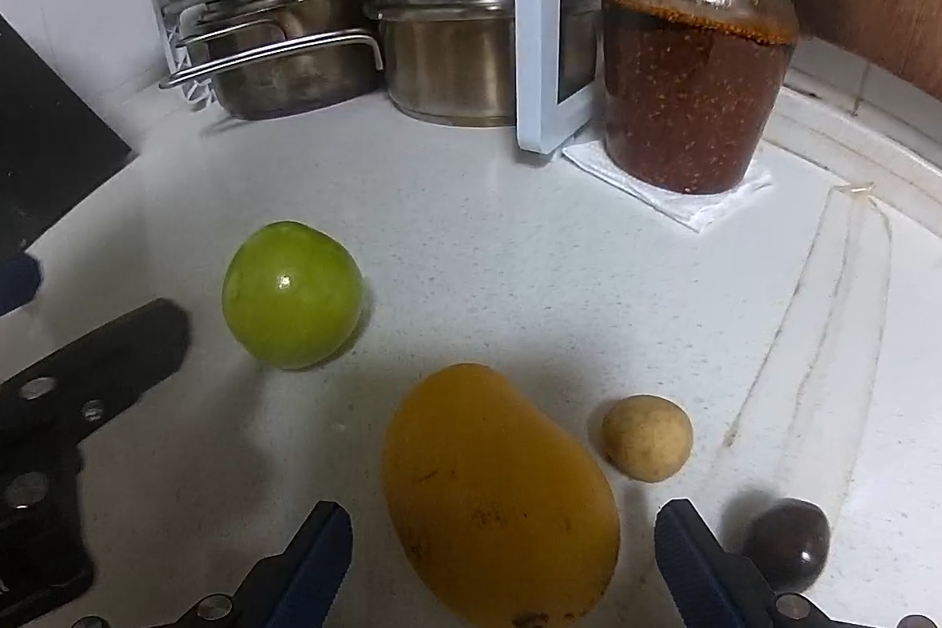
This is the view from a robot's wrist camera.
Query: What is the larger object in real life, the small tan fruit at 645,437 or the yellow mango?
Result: yellow mango
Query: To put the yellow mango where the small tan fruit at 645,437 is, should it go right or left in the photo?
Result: right
